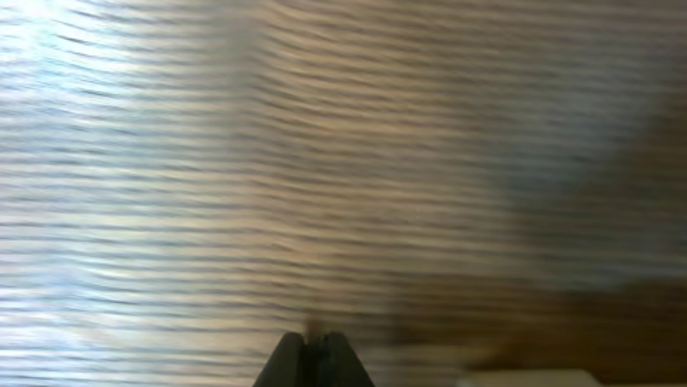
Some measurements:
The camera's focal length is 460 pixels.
Quick one: depth of the surface at <148, 225> in mm? The depth is 91 mm.
Say the depth of the surface at <87, 43>. Answer in mm. It's about 81 mm away.
For this image, determine the depth of the surface at <191, 128>. Answer in mm. The surface at <191, 128> sits about 86 mm away.
the depth at the surface at <165, 357> in mm? Approximately 101 mm.
